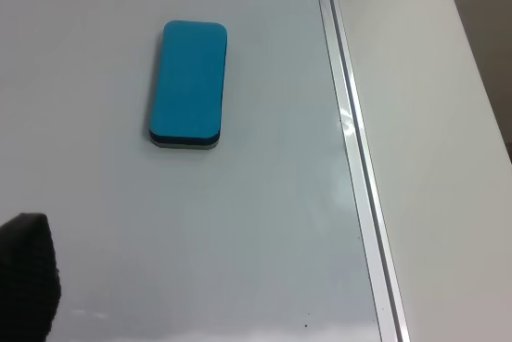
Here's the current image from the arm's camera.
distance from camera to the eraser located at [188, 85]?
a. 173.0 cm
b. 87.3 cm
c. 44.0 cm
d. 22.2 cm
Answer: c
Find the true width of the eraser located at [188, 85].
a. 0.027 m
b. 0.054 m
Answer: b
